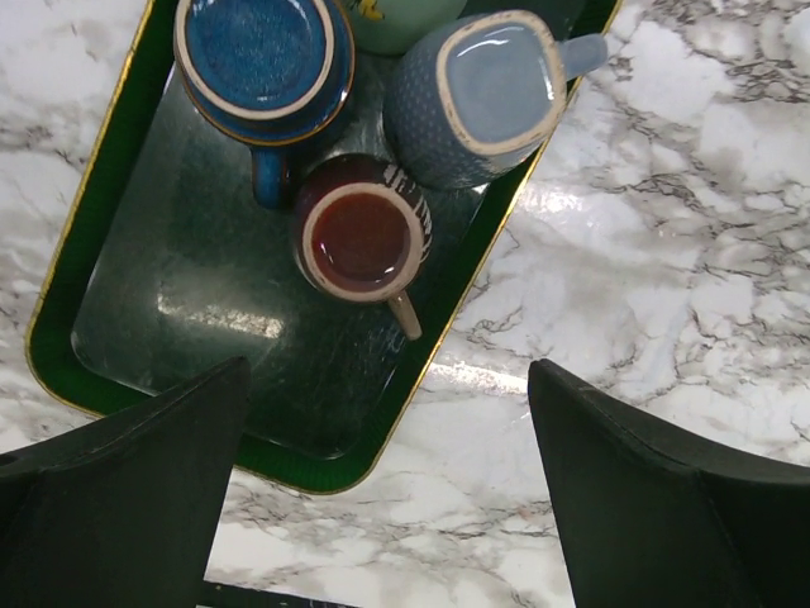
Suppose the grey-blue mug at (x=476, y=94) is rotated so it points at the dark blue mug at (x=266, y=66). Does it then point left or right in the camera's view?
Left.
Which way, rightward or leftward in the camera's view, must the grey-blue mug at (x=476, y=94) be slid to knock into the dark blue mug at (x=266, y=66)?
Leftward.
